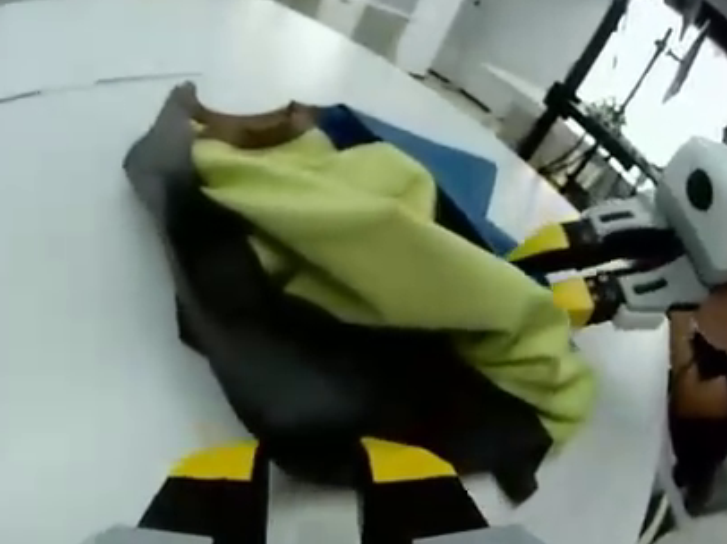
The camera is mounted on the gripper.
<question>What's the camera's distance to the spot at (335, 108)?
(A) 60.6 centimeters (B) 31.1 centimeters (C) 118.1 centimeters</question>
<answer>(B)</answer>
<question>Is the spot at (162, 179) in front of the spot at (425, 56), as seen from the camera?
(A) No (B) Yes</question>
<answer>(B)</answer>
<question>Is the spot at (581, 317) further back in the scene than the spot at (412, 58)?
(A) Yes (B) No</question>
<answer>(B)</answer>
